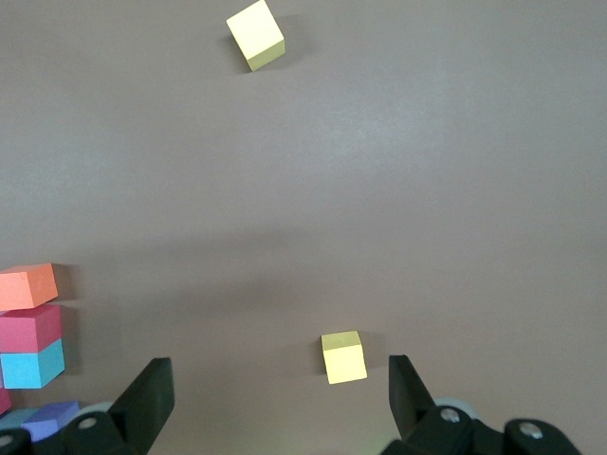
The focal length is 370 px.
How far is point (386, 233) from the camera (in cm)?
61.3
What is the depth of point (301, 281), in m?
0.625
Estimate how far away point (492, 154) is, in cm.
59.3
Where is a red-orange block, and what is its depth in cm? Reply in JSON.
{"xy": [28, 286], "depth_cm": 56.3}
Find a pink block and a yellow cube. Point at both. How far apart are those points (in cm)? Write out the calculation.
Pink block: pixel (28, 331), depth ≈ 57.2 cm
Yellow cube: pixel (253, 27), depth ≈ 51.0 cm
Gap in the image plane ≈ 57.2 cm
Depth gap = 57.2 - 51.0 = 6.2 cm
Total distance = √(gap in the image plane² + depth gap²) = √(57.2² + 6.2²) = 57.5 cm
